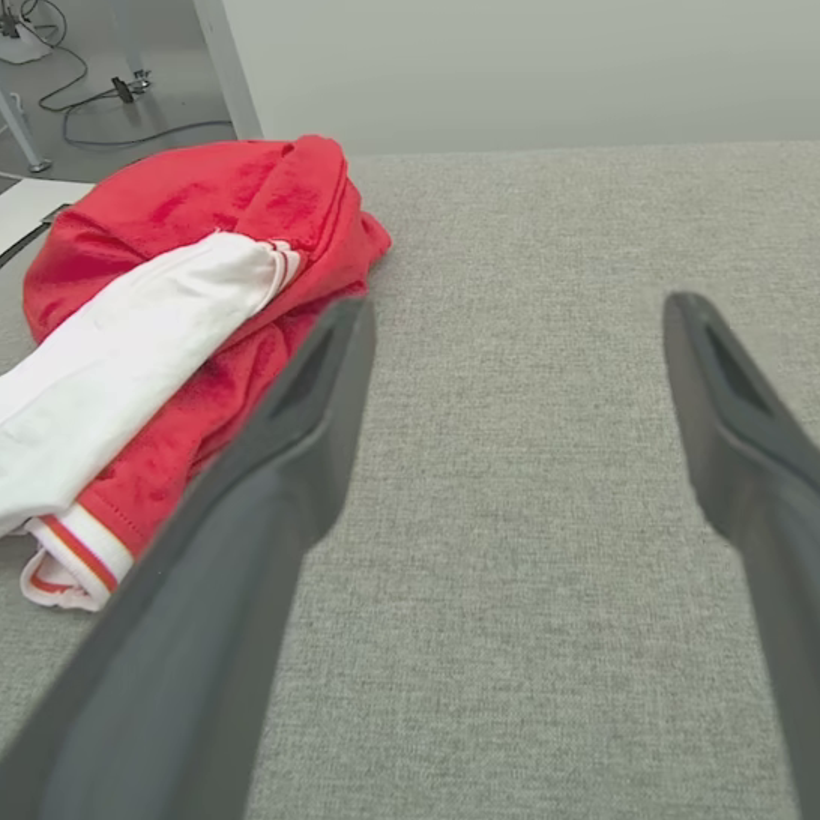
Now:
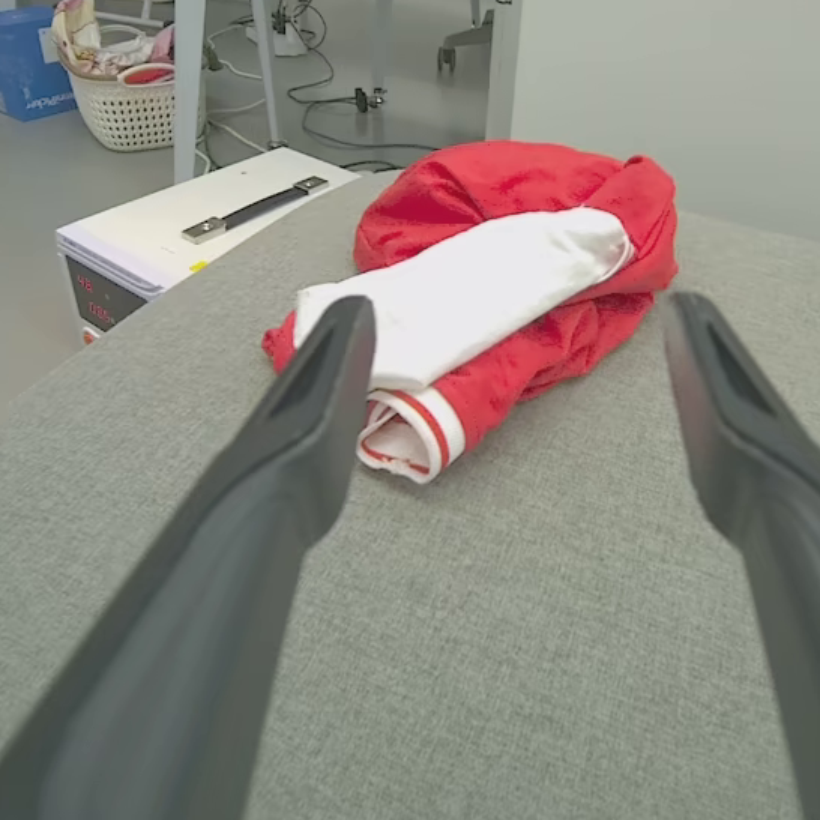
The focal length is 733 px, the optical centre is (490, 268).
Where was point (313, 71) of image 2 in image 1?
[62, 71]
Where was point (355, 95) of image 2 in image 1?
[114, 86]
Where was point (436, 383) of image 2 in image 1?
[79, 498]
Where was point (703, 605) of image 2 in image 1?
[422, 639]
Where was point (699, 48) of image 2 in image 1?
out of view
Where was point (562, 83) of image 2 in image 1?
[283, 37]
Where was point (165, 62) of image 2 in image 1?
out of view
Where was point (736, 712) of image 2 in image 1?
[461, 752]
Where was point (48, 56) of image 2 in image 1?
out of view
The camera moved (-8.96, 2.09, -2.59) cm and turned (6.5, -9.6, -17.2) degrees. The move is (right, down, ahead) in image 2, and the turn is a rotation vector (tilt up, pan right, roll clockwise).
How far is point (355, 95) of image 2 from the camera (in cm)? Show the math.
In image 1: (114, 86)
Lens distortion: small
Without the rotation = (114, 86) rotated by (-6.5, 9.6, 17.2) degrees = (315, 103)
Shift in x = 315 − 355 = -40 px
Pixels from centre = 315 − 490 = -175 px
Depth = (focal length × move right − pixels from centre × move ahead) ÷ shift = (733 × (-8.96) − (-175) × (-2.59)) ÷ (-40) = (-6567.68 − 453.25) ÷ (-40) = -7020.93 ÷ (-40) = 175.5 cm
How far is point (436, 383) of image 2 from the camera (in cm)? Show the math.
In image 1: (79, 498)
Lens distortion: small
Without the rotation = (79, 498) rotated by (-6.5, 9.6, 17.2) degrees = (159, 459)
Shift in x = 159 − 436 = -277 px
Pixels from centre = 159 − 490 = -331 px
Depth = (focal length × move right − pixels from centre × move ahead) ÷ shift = (733 × (-8.96) − (-331) × (-2.59)) ÷ (-277) = (-6567.68 − 857.29) ÷ (-277) = -7424.97 ÷ (-277) = 26.8 cm
